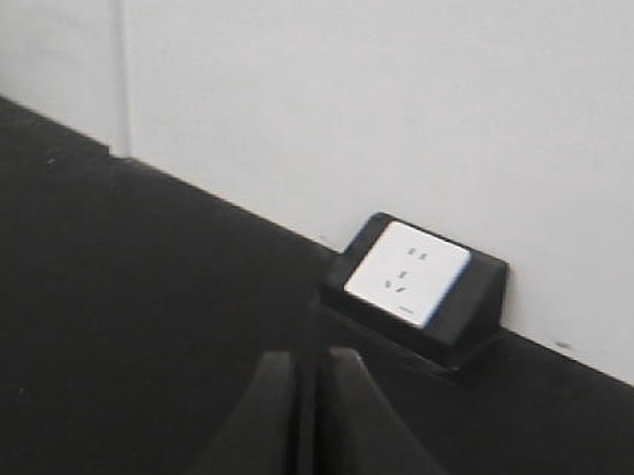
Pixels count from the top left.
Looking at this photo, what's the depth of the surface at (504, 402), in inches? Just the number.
23.1
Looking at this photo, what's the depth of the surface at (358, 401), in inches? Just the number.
4.0
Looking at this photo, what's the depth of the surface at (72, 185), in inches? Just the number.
35.5
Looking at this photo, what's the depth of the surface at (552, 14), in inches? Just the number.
21.4
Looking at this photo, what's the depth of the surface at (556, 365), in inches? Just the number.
24.8
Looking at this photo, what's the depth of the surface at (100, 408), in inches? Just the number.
22.2
